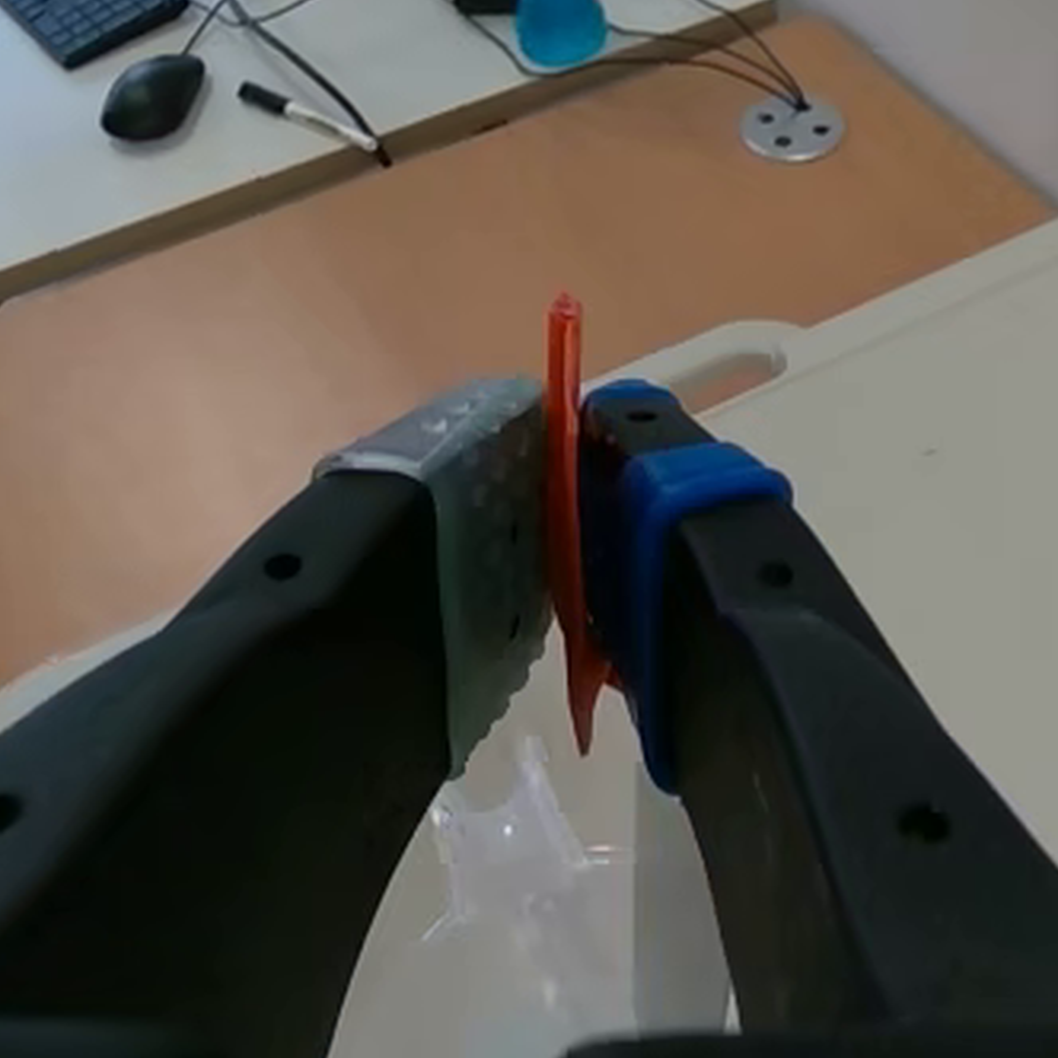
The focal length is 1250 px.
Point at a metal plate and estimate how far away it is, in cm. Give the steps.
Pixel: (779, 132)
Opposite edges: (744, 130), (842, 130)
Span in pixels = 842 − 744 = 98 px
Real span ≈ 7.2 cm
Distance = focal length × real span ÷ span in pixels = 1250 × 7.2 ÷ 98 = 91.8 cm
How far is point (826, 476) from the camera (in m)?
0.431
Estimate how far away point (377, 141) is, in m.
0.912
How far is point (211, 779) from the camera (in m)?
0.074
